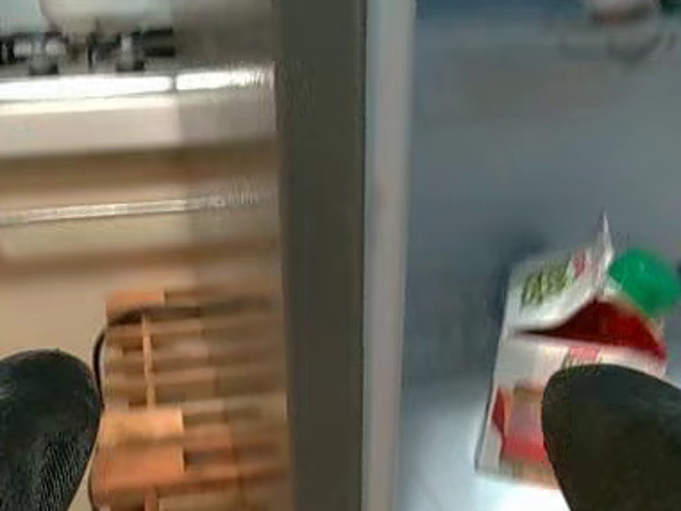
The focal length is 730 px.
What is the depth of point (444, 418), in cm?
35.8
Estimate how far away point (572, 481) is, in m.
0.095
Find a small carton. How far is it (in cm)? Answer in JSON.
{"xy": [553, 286], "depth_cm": 29.6}
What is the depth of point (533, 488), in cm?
31.1
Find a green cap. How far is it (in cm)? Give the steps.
Pixel: (644, 274)
Edge pixels: (623, 254), (678, 308)
Size in pixels = √((678 − 623)² + (308 − 254)²) = 77 px
Physical size ≈ 3.1 cm
Depth = focal length × physical size / size in pixels = 730 × 3.1 / 77 = 29.4 cm
